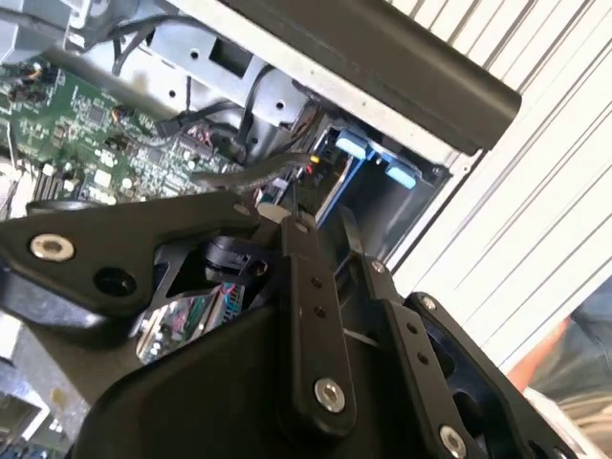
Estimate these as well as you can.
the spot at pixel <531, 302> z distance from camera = 419mm.
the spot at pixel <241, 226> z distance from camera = 102mm.
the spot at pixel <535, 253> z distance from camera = 393mm.
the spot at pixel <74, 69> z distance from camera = 322mm.
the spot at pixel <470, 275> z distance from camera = 405mm.
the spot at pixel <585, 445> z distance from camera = 509mm.
